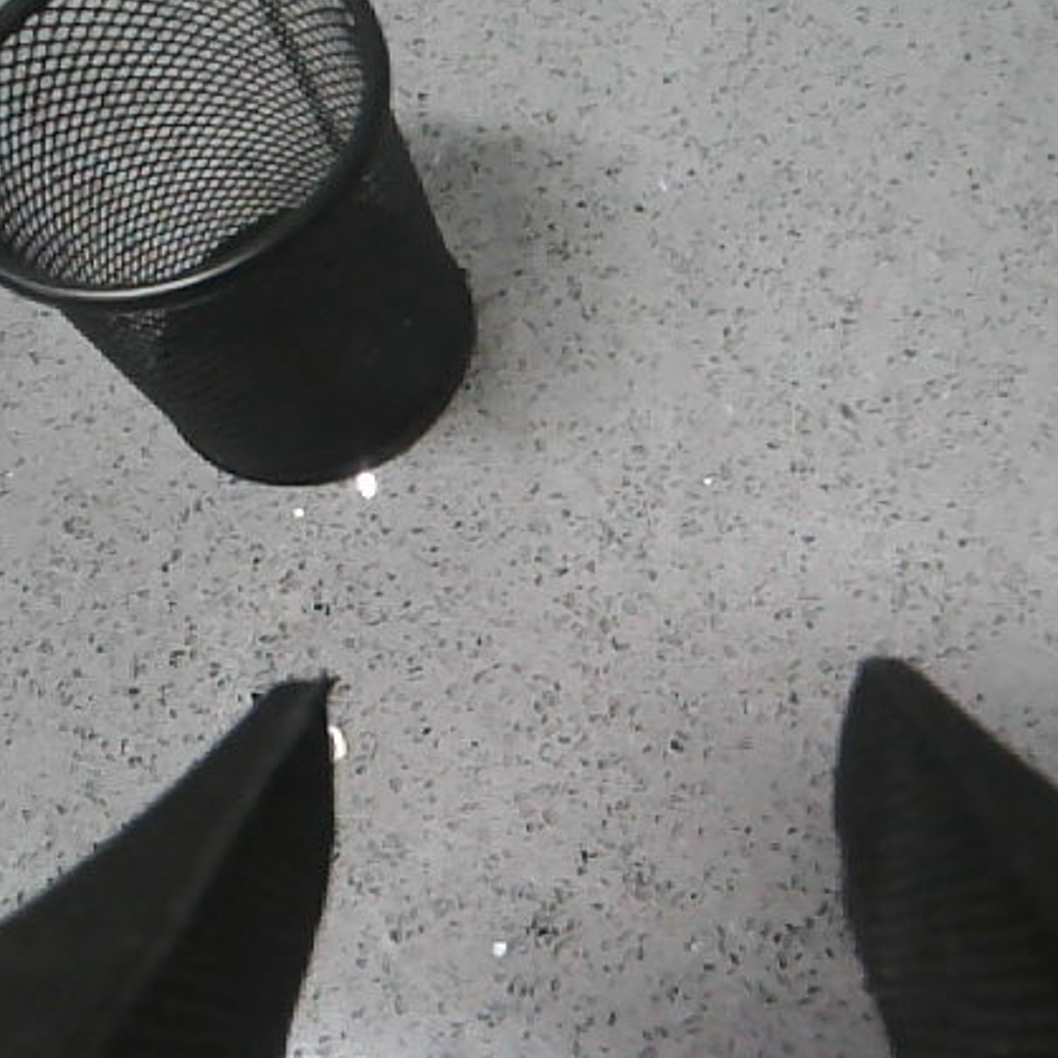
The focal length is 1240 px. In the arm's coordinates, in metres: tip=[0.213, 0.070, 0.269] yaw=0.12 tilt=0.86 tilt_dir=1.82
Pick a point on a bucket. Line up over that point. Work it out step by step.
Bucket: at (203, 224)
Where the gripper would land: (711, 933)
Gap right in the picture ~ -0.117 m
Gap up in the picture ~ 0.172 m
Picture right, in the arm's axes = (cos(yaw), sin(yaw)) = (cos(0.12), sin(0.12)) = (0.993, 0.120)
Picture up, in the arm's axes = (-sin(yaw), cos(yaw)) = (-0.120, 0.993)
Move = gap right * picture right + gap up * picture up = -0.117 * (0.993, 0.120) + 0.172 * (-0.120, 0.993) = (-0.137, 0.157) m
New position = tip + move = (0.213, 0.070) + (-0.137, 0.157) = (0.076, 0.227) m
Distance to move = sqrt((-0.137)**2 + 0.157**2) = 0.208 m
Lined up already (within 0.02 m)? 0.208 >= 0.02, so no
